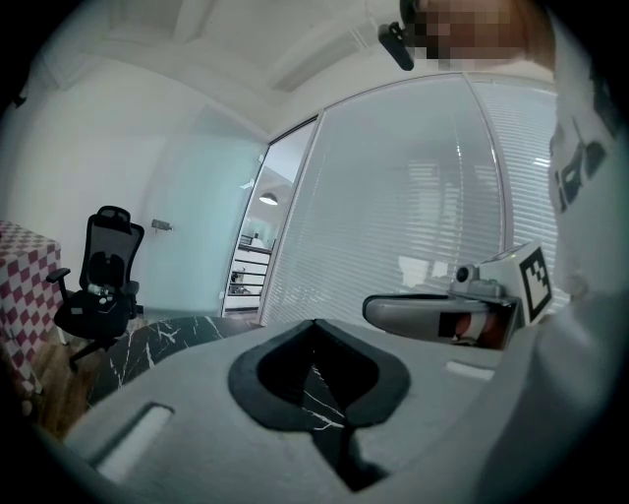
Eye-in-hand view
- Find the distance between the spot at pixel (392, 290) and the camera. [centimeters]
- Roughly 51.8 cm.
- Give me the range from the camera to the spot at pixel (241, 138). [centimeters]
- It's about 139.8 cm away.
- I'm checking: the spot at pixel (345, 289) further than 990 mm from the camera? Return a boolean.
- false
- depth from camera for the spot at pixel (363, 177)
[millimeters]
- Approximately 690 mm.
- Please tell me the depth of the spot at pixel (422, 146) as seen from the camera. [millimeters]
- It's 512 mm away.
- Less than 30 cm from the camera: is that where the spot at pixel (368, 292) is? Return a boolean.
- false
